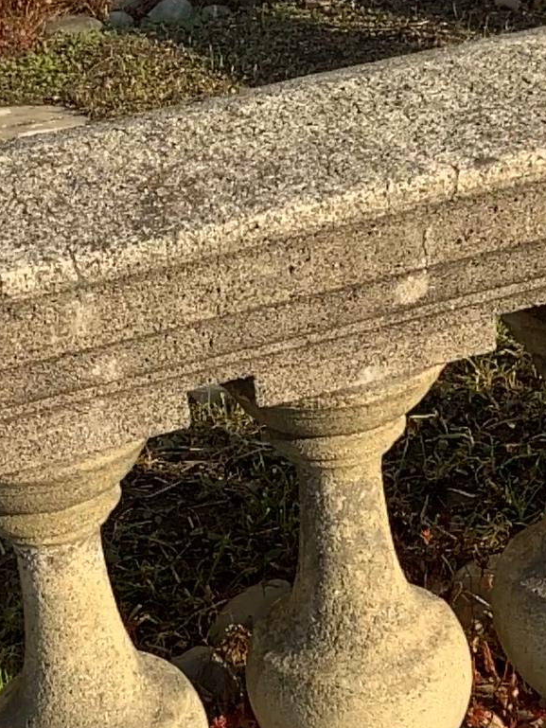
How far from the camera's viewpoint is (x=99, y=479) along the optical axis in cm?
116

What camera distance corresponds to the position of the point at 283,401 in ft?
3.89

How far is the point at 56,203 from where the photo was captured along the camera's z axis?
1020 millimetres

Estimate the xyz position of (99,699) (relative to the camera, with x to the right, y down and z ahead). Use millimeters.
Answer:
(-144, 279, 1234)

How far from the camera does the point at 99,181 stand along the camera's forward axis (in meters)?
1.05

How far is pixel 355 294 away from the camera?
110cm

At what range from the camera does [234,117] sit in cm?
114

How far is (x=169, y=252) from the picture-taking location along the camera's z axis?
0.98 m

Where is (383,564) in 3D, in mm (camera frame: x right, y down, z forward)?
(95, 174, 1312)

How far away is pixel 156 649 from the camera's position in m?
1.98

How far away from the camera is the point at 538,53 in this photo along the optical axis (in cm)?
122
